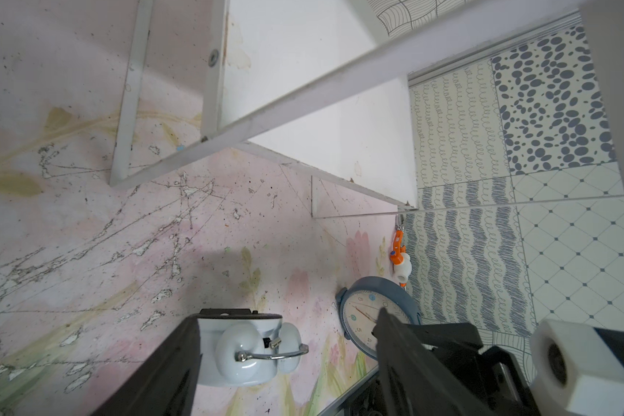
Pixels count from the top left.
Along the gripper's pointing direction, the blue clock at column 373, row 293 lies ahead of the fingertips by 0.215 meters.
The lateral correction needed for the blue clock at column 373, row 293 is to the right.
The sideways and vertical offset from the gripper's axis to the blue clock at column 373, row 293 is 0.132 meters right and 0.222 meters down.
